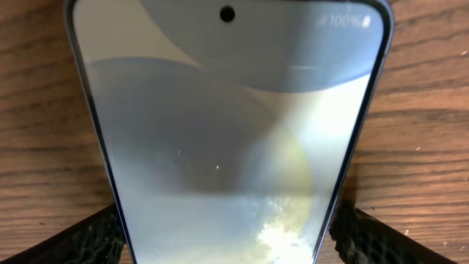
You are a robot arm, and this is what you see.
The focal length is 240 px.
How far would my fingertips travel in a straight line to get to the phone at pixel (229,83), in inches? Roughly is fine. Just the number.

2

